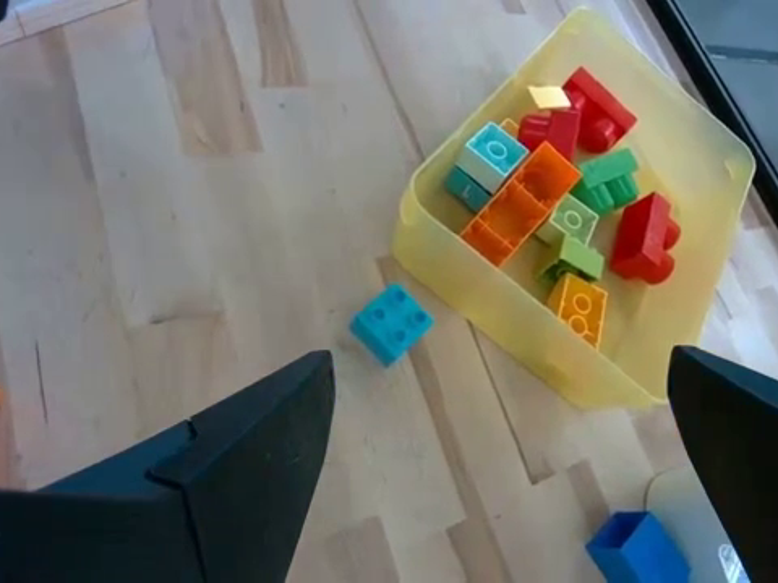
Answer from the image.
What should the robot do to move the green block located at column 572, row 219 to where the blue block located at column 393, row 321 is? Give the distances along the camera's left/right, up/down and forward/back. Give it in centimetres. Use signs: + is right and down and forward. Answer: [-11.4, 6.6, -8.1]
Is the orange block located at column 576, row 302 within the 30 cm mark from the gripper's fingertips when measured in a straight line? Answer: Yes.
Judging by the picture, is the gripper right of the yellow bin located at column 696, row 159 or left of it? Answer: left
